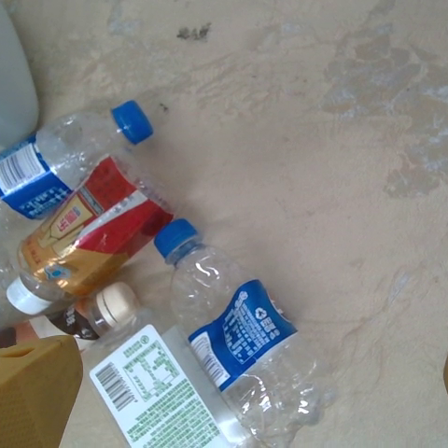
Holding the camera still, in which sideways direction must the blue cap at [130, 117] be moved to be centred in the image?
right
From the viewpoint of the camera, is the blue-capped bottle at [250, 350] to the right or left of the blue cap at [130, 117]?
right
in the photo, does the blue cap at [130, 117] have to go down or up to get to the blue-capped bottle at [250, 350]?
down
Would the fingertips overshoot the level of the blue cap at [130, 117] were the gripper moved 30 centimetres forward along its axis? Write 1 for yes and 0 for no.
1
